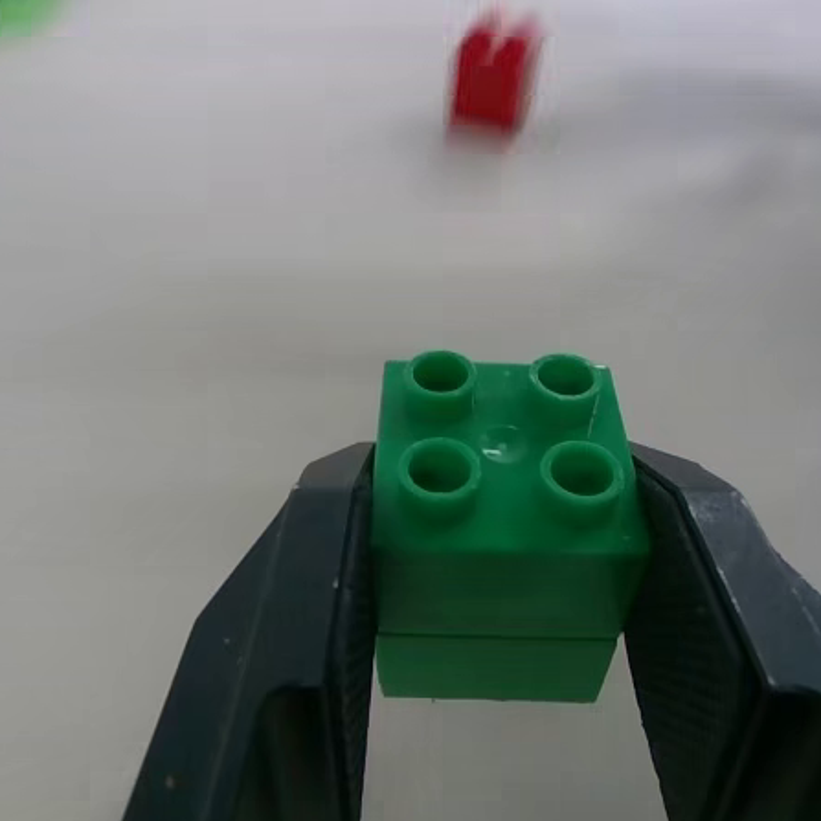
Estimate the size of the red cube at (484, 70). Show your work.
Actual span: about 3.4 cm
Opposite edges: (457, 66), (533, 79)
Span in the image = sqrt((533 - 457)^2 + (79 - 66)^2) = 77 px
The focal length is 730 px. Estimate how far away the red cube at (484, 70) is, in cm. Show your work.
Depth = focal length * actual span / span in the image = 730 * 3.4 / 77 = 32.2 cm
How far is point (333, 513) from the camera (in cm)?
7.1
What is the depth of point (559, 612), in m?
0.08
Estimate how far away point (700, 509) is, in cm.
7.1
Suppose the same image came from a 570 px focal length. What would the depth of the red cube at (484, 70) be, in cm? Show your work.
Depth = focal length * actual span / span in the image = 570 * 3.4 / 77 = 25.2 cm
